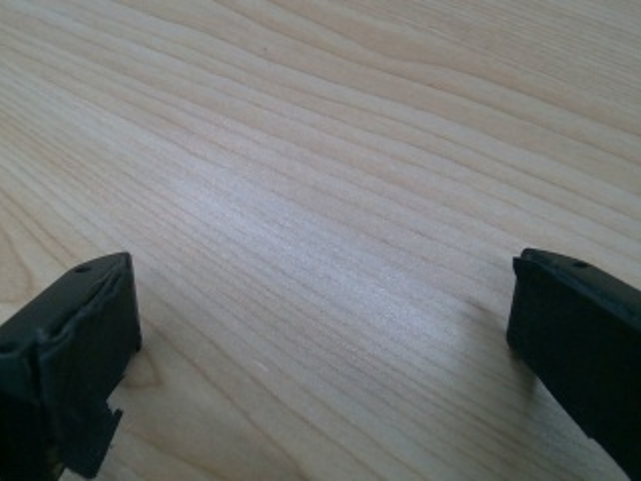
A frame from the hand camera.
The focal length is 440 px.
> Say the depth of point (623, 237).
Point (623, 237) appears at a camera distance of 119 mm.
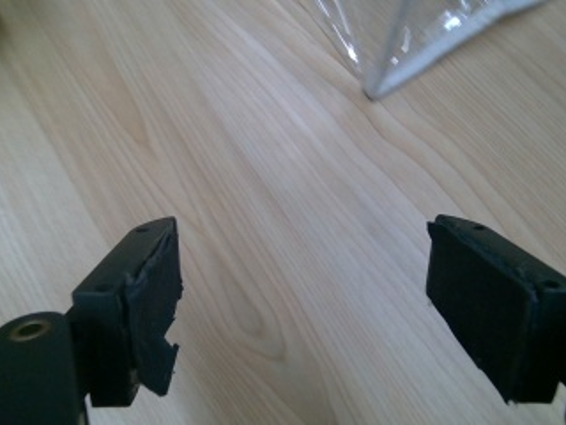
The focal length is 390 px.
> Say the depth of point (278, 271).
Point (278, 271) appears at a camera distance of 176 mm.
